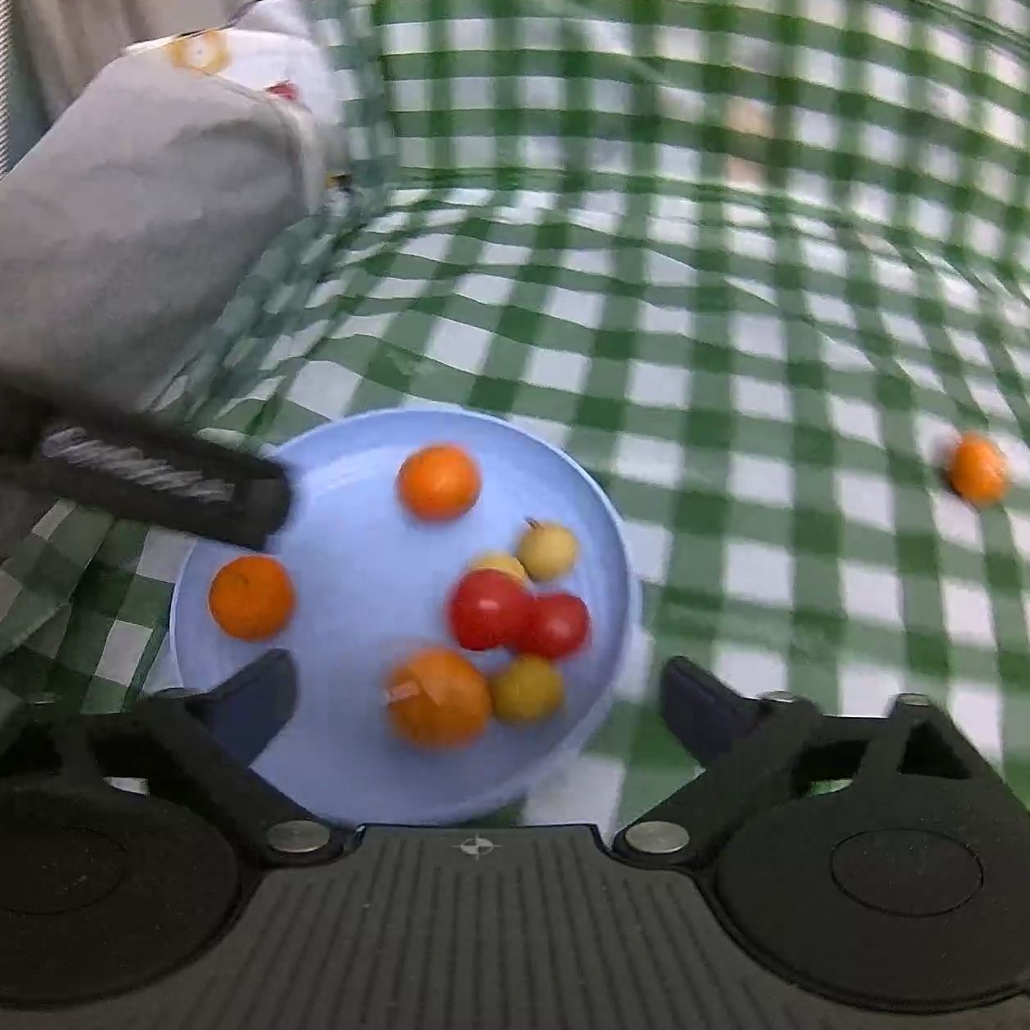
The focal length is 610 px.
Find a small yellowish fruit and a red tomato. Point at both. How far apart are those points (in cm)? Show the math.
Small yellowish fruit: pixel (549, 549), depth: about 24.9 cm
Red tomato: pixel (490, 605), depth: about 22.5 cm
Offset in the image plane: about 3.1 cm
Depth offset = 24.9 - 22.5 = 2.4 cm
Distance = sqrt(offset in the image plane^2 + depth offset^2) = sqrt(3.1^2 + 2.4^2) = 3.9 cm
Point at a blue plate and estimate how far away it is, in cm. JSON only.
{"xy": [372, 575], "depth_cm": 26.6}
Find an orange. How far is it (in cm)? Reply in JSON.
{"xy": [250, 594], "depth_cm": 23.8}
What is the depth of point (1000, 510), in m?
0.251
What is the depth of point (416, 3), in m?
0.391
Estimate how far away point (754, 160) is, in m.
0.419
